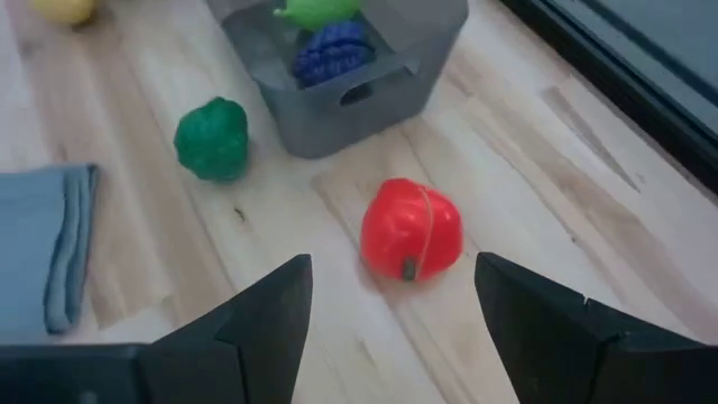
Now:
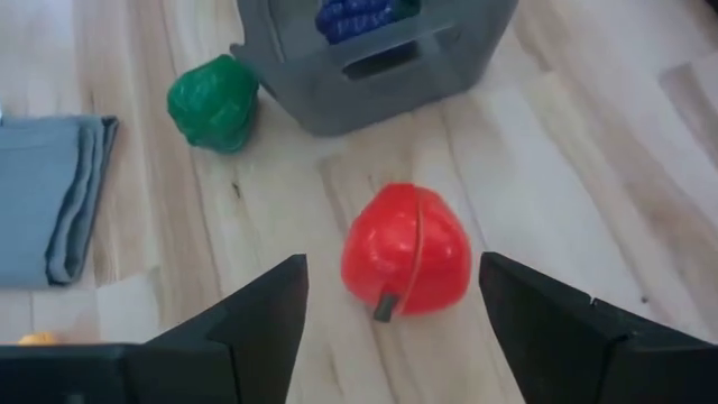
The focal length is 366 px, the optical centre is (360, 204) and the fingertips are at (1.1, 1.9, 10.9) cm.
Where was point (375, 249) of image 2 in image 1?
[392, 225]
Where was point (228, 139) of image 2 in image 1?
[234, 166]
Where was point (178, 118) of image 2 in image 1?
[187, 150]
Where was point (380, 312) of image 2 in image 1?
[405, 273]
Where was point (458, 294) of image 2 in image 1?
[456, 253]
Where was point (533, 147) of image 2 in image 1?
[475, 149]
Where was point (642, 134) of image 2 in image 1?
[540, 131]
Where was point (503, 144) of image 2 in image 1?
[454, 149]
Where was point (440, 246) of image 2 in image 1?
[441, 213]
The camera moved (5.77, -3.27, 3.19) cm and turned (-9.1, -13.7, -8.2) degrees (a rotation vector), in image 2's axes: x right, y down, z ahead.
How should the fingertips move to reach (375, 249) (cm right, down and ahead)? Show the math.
In image 1: (392, 225)
Lens distortion: small
Without the rotation = (392, 225) rotated by (9.1, 13.7, 8.2) degrees = (485, 177)
Parallax in x = 485 - 375 = 110 px
Pixels from centre = 485 - 360 = 125 px
Depth = (focal length × move right - pixels from centre × move ahead) / parallax = (366 × 5.77 - 125 × 3.19) / 110 = (2111.82 - 398.75) / 110 = 1713.07 / 110 = 15.6 cm
Right of the camera = (x - centre x) × depth / focal length = (375 - 360) × 15.6 / 366 = 0.6 cm
Down from the camera = (y - centre y) × depth / focal length = (249 - 204) × 15.6 / 366 = 1.9 cm
Offset = (right, down, depth) - fingertips = (0.6, 1.9, 15.6) - (1.1, 1.9, 10.9) = (-0.5, 0.0, 4.7) cm
Would closing now pinch that exact spot? no
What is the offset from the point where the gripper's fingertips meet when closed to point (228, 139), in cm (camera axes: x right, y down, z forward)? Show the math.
In image 1: (234, 166)
Lens distortion: small
Without the rotation = (234, 166) rotated by (9.1, 13.7, 8.2) degrees = (334, 98)
Parallax in x = 334 - 228 = 106 px
Pixels from centre = 334 - 360 = -26 px
Depth = (focal length × move right - pixels from centre × move ahead) / parallax = (366 × 5.77 - (-26) × 3.19) / 106 = (2111.82 - (-82.94)) / 106 = 2194.76 / 106 = 20.7 cm
Right of the camera = (x - centre x) × depth / focal length = (228 - 360) × 20.7 / 366 = -7.5 cm
Down from the camera = (y - centre y) × depth / focal length = (139 - 204) × 20.7 / 366 = -3.7 cm
Offset = (right, down, depth) - fingertips = (-7.5, -3.7, 20.7) - (1.1, 1.9, 10.9) = (-8.6, -5.6, 9.8) cm
Would closing now pinch that exact spot? no
